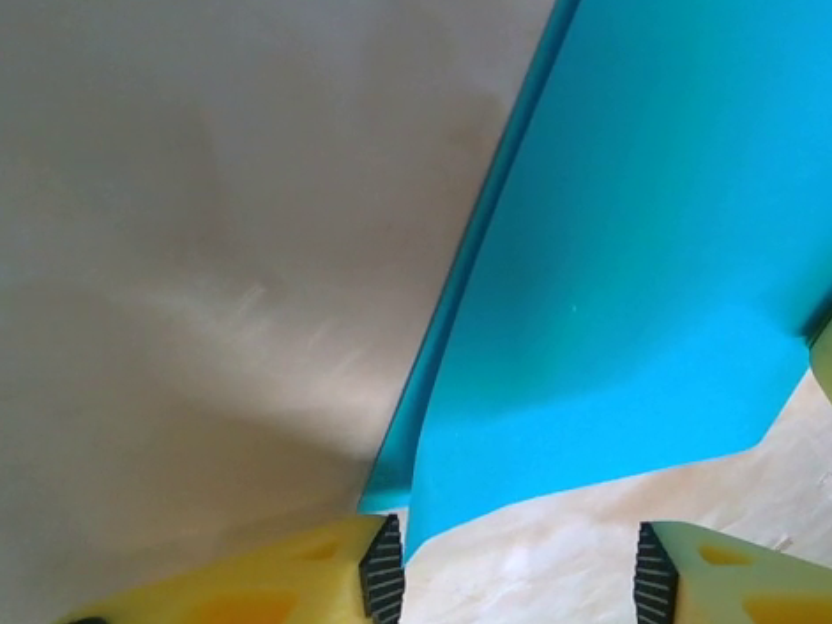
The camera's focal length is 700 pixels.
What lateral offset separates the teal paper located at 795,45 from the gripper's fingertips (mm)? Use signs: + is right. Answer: 34
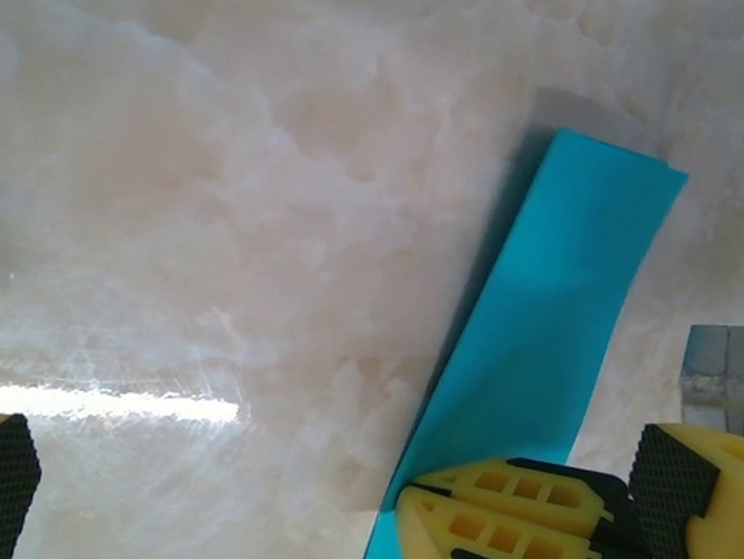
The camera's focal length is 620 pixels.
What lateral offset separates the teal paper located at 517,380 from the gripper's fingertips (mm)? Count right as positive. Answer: 66
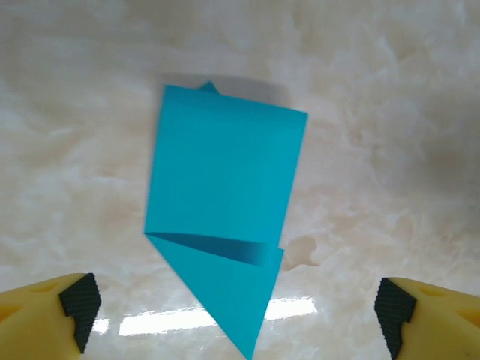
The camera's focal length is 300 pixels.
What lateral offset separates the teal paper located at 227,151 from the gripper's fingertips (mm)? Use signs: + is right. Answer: -7
